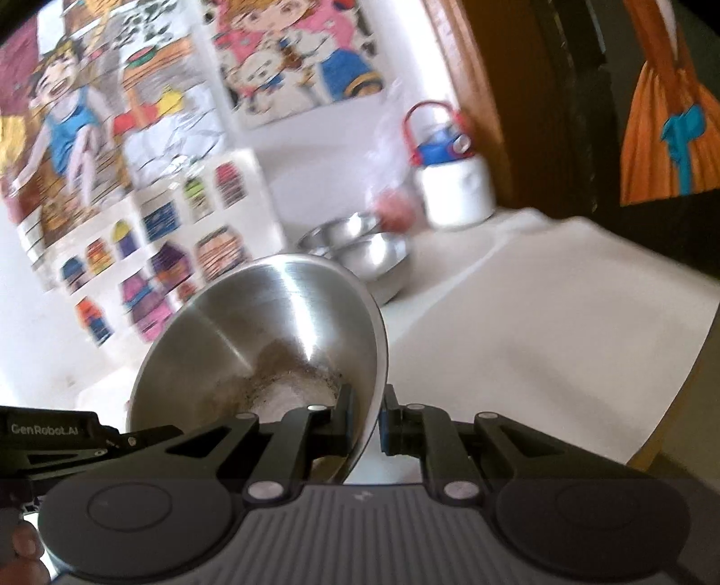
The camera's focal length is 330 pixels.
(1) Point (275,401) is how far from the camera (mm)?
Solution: 193 millimetres
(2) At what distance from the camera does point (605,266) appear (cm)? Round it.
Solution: 28 centimetres
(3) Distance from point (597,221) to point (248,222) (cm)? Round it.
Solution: 71 centimetres
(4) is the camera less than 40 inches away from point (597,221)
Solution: Yep
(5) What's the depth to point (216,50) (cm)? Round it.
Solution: 35 centimetres
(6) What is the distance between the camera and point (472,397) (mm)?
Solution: 221 millimetres
